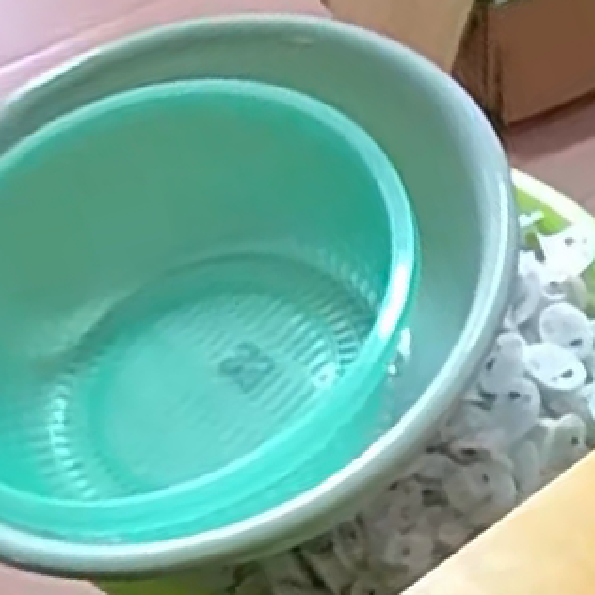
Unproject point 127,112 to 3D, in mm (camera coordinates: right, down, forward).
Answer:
(-81, -89, 632)

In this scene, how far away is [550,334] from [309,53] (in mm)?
184

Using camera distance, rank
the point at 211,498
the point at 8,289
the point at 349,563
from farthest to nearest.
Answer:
1. the point at 8,289
2. the point at 349,563
3. the point at 211,498

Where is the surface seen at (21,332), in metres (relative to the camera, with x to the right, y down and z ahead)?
(-0.141, 0.020, 0.659)

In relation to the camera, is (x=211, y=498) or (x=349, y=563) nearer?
(x=211, y=498)

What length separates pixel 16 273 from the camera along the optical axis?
2.163 feet

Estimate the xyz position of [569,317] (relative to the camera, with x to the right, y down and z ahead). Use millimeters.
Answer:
(144, 10, 638)

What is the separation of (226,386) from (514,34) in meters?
0.80

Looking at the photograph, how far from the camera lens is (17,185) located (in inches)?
25.19

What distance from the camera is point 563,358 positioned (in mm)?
622

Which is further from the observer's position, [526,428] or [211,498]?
[526,428]

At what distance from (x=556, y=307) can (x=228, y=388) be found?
0.579ft

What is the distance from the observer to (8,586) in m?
1.05

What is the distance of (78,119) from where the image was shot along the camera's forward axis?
2.074ft

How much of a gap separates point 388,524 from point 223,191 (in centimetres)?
19.1

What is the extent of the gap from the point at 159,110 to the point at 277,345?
127 millimetres

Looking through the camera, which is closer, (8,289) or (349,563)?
(349,563)

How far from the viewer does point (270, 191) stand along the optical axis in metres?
0.64

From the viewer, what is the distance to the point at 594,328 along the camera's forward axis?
64.6 centimetres

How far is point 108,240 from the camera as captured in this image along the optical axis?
2.184 ft

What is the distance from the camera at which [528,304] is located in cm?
64.8

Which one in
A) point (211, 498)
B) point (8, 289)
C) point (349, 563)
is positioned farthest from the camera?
point (8, 289)

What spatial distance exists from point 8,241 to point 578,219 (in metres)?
0.31
